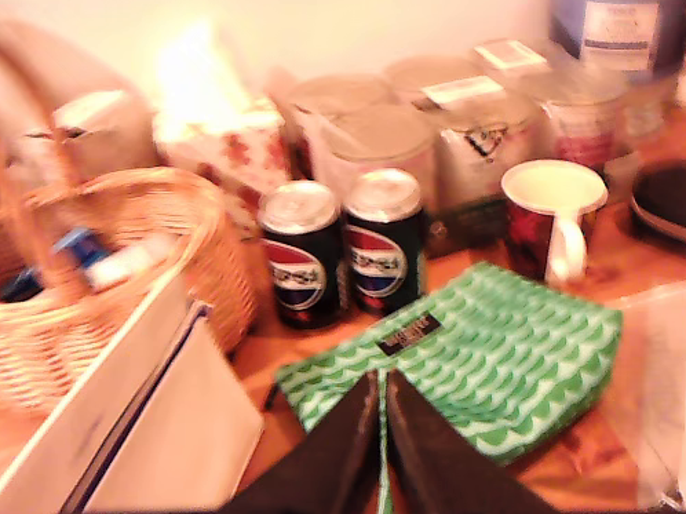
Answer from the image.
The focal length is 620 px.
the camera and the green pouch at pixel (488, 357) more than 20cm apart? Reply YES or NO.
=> YES.
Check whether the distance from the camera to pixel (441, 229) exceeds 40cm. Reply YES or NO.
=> YES.
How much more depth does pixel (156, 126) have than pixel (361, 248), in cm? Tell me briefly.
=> It's 11.0cm farther away.
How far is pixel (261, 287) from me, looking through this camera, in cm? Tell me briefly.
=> It's roughly 57.3cm from the lens.
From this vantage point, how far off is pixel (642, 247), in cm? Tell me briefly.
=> It's roughly 57.6cm from the lens.
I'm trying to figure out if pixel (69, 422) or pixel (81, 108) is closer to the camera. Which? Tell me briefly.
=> It looks like pixel (69, 422) is nearer.
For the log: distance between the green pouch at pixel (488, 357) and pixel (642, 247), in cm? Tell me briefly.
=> I get 24.0cm.
